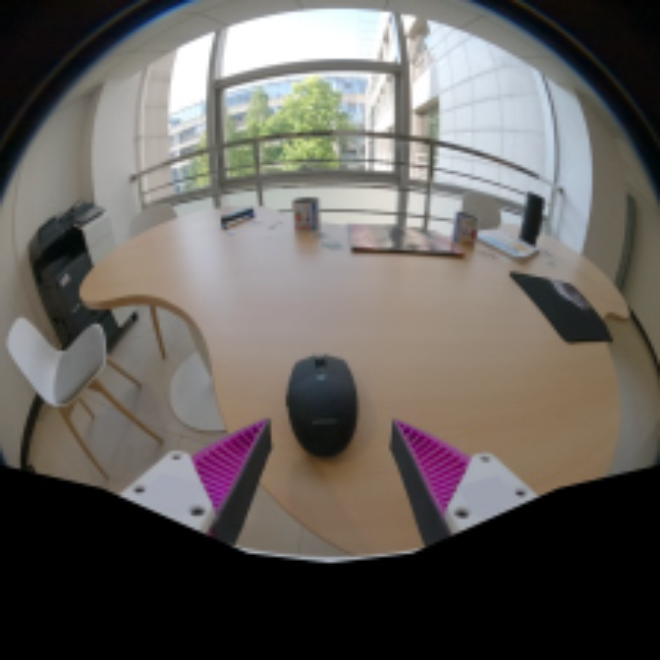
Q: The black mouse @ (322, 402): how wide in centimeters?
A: 5.6
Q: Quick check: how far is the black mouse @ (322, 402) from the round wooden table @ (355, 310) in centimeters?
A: 18.8
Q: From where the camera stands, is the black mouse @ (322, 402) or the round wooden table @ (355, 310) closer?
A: black mouse
